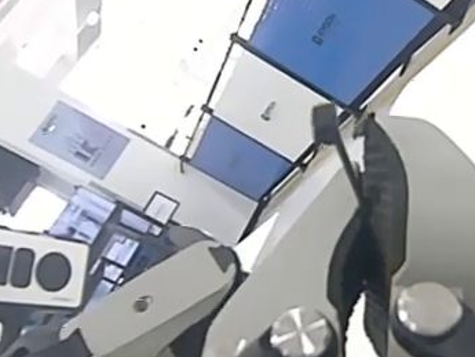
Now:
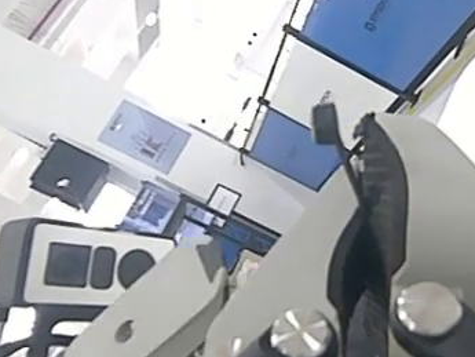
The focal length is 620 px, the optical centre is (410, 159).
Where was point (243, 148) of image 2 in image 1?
[183, 155]
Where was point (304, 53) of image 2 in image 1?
[251, 62]
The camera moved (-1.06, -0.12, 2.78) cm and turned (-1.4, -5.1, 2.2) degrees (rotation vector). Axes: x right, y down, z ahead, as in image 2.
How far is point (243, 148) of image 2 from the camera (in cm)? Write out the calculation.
Match in image 1: (183, 155)
Lens distortion: small
Without the rotation = (183, 155) rotated by (1.4, 5.1, -2.2) degrees = (243, 148)
Shift in x = 243 - 243 = 0 px, too small to triangulate
Estimated depth ≈ 455.8 cm
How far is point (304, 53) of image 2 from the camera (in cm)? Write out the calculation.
Match in image 1: (251, 62)
Lens distortion: small
Without the rotation = (251, 62) rotated by (1.4, 5.1, -2.2) degrees = (304, 53)
Shift in x = 304 - 304 = 0 px, too small to triangulate
Estimated depth ≈ 379.7 cm
